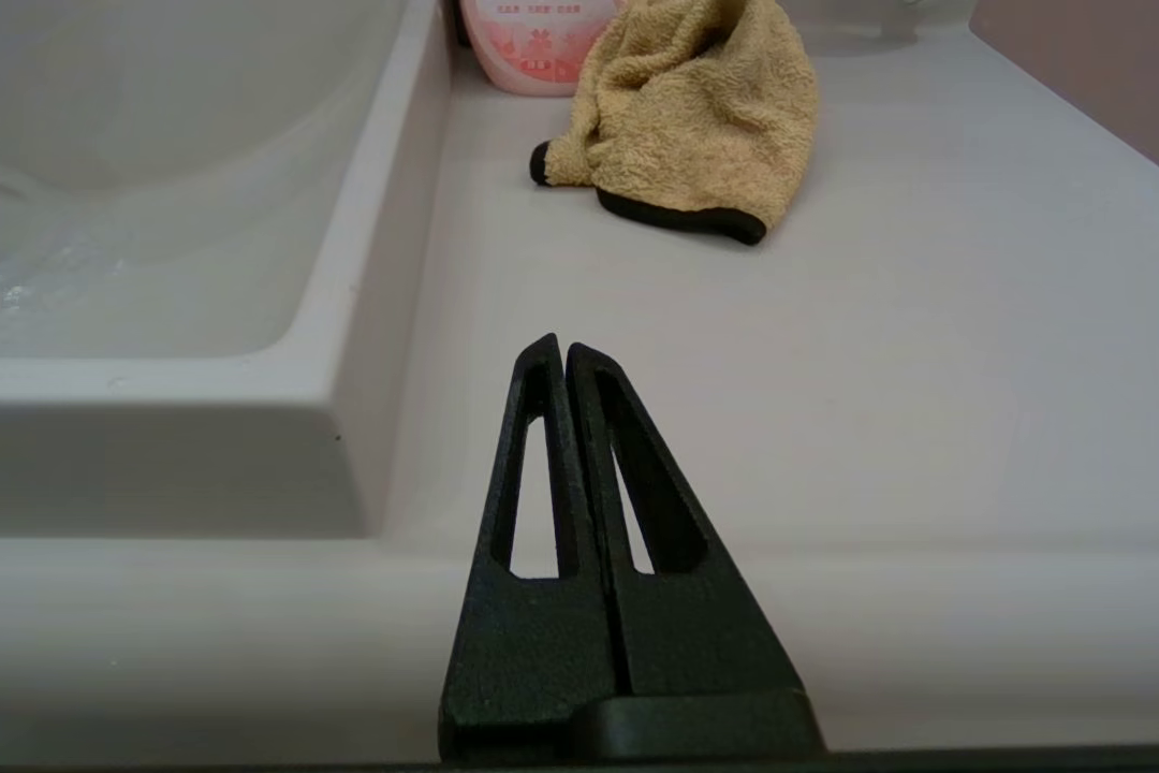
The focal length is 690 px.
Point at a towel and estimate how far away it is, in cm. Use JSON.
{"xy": [686, 141], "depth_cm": 31.7}
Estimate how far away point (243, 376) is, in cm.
16.7
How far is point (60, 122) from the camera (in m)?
0.42
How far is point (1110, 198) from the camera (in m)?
0.33
